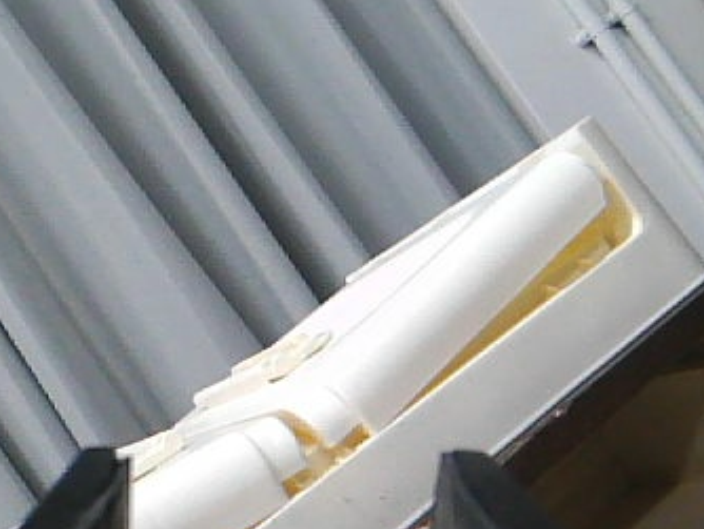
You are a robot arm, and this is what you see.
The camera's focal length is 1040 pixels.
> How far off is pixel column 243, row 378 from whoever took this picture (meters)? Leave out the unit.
0.430
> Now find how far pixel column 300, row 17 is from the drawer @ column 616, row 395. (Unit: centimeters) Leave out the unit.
73.1
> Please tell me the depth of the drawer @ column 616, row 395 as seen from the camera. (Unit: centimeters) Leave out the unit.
34.9
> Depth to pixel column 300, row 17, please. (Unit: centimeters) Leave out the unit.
100.9
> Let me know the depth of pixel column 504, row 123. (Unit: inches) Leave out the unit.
43.4
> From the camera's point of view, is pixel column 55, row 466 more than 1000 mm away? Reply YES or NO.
NO.
